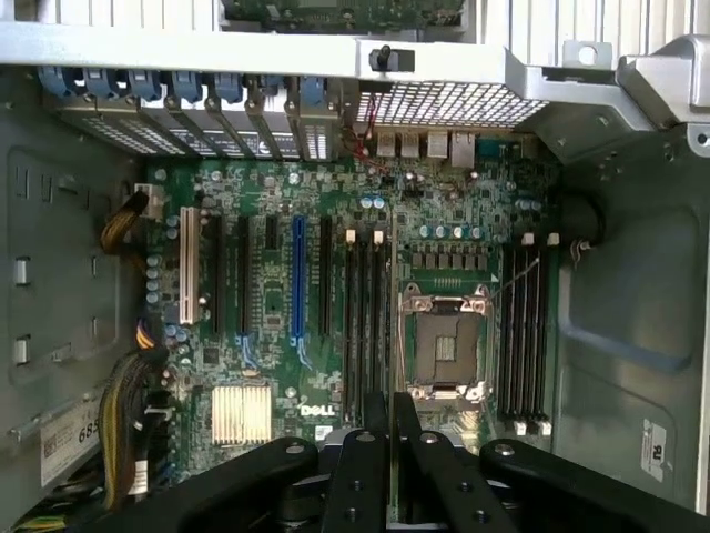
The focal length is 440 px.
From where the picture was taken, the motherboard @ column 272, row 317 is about thirteen inches away.
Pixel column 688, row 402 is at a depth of nine inches.
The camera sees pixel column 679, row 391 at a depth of nine inches.
